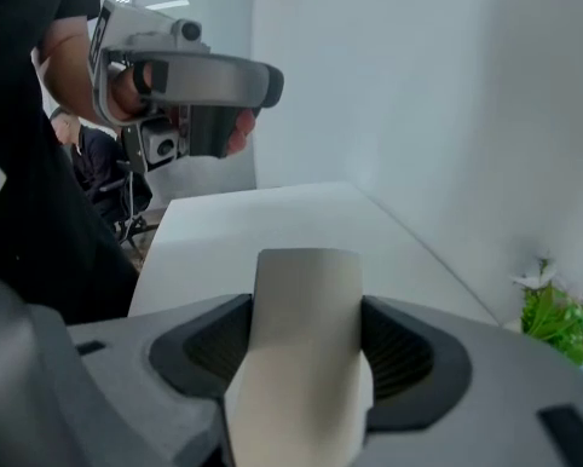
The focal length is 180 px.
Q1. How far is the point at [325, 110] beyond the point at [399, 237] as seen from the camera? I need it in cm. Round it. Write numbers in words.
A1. twenty-five centimetres

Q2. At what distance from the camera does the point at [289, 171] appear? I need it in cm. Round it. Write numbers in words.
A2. one hundred three centimetres

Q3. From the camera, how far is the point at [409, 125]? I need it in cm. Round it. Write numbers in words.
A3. thirty-two centimetres

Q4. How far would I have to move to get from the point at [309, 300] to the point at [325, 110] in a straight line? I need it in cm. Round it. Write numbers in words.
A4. seventy-seven centimetres

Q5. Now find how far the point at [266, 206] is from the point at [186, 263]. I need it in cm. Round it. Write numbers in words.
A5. twenty-four centimetres

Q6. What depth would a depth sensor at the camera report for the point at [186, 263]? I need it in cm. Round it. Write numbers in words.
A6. thirty-four centimetres

